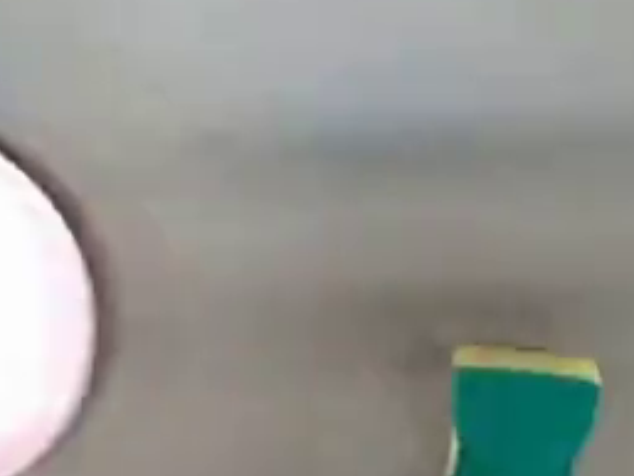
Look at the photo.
**Distance of the sponge at <519, 435> from the lens?
[A] 8 in [B] 18 in**
[B]

**Pixel <85, 316> is how far from the camera?
[A] 12 in [B] 18 in**
[B]

**Could you estimate how far pixel <504, 30> is from the camera?
[A] 9 in [B] 17 in [C] 4 in**
[B]

**Estimate the distance from the camera to pixel <593, 260>.
[A] 27 in [B] 18 in**
[B]

**Could you estimate how far pixel <275, 201> is from the camera?
[A] 18 in [B] 9 in**
[A]

